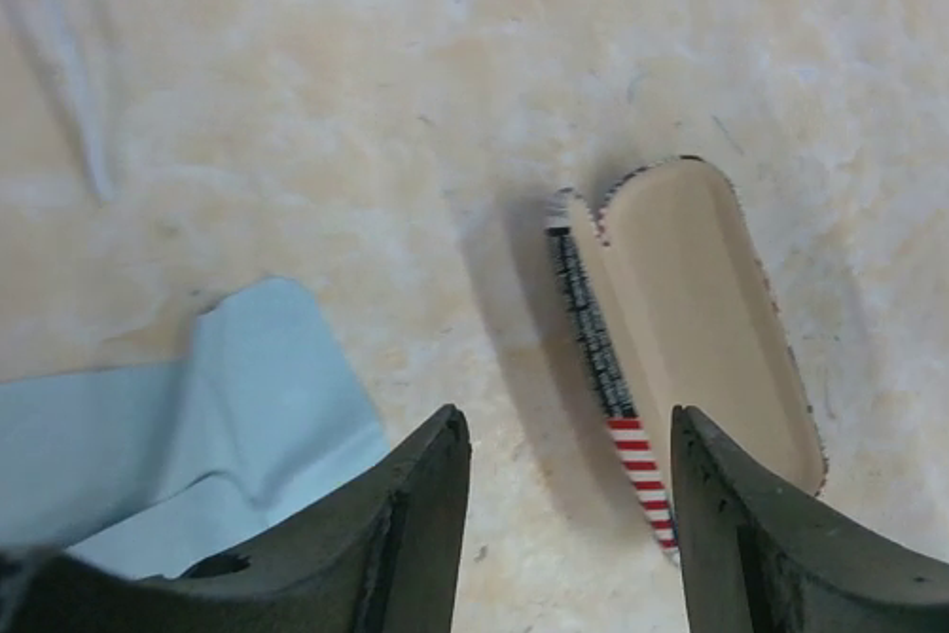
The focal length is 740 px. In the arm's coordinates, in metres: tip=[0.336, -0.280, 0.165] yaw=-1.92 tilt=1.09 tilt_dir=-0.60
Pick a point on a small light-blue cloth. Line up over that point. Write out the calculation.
Small light-blue cloth: pixel (150, 467)
Going straight down, the gripper lands at: (410, 440)
Offset right in the picture ≈ -0.088 m
Offset up in the picture ≈ -0.010 m
Picture right, in the arm's axes = (cos(yaw), sin(yaw)) = (cos(-1.92), sin(-1.92)) = (-0.342, -0.940)
Picture up, in the arm's axes = (-sin(yaw), cos(yaw)) = (0.940, -0.342)
Move = offset right × picture right + offset up × picture up = -0.088 × (-0.342, -0.940) + (-0.010) × (0.940, -0.342) = (0.021, 0.086) m
Target = tip + move = (0.336, -0.280) + (0.021, 0.086) = (0.357, -0.194) m
Length of the move = √(0.021² + 0.086²) = 0.089 m
Lined up to begin with (within 0.02 m)? 0.089 ≥ 0.02, so no
